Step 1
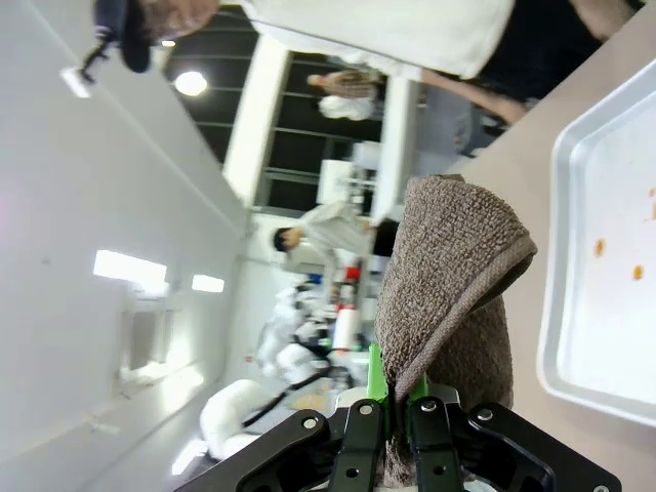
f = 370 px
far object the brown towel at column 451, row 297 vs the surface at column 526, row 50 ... the surface at column 526, row 50
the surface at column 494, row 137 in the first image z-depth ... 6.8 ft
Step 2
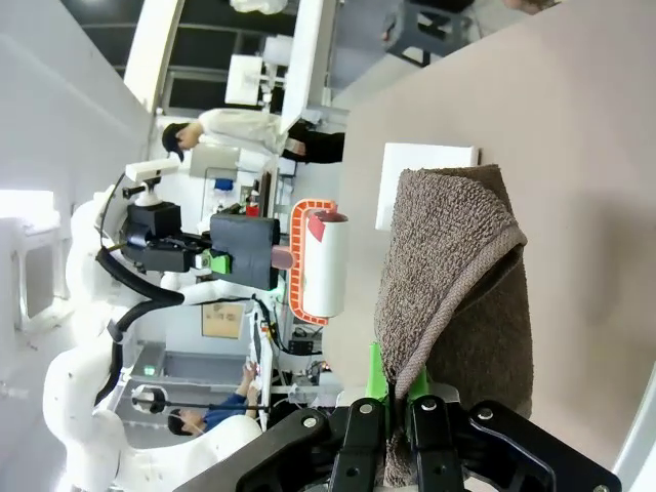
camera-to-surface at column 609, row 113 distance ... 0.7 ft
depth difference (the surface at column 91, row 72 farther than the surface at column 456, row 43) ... 3.7 ft
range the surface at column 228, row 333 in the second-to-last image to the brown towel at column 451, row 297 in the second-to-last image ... 19.6 ft
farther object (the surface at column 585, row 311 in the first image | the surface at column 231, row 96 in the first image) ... the surface at column 231, row 96 in the first image
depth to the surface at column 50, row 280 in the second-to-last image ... 5.6 ft
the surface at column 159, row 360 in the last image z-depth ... 18.2 ft
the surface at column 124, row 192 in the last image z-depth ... 1.4 ft
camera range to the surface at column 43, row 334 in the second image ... 7.7 ft
